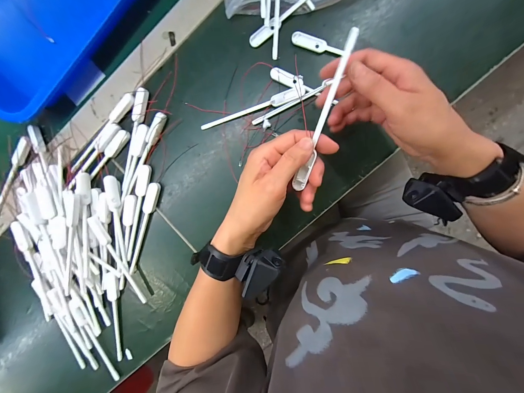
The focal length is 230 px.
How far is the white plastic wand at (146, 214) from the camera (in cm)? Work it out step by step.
Opposite edges: (155, 182), (131, 273)
Actual size: about 13.7 cm
Apparent size = sqrt((155 - 131)^2 + (273 - 182)^2) = 94 px
Depth = focal length * actual size / apparent size = 230 * 13.7 / 94 = 33.5 cm
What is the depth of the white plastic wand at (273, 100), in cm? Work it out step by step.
Opposite edges: (202, 130), (306, 88)
Actual size: about 14.9 cm
Apparent size = sqrt((306 - 202)^2 + (130 - 88)^2) = 112 px
Depth = focal length * actual size / apparent size = 230 * 14.9 / 112 = 30.6 cm
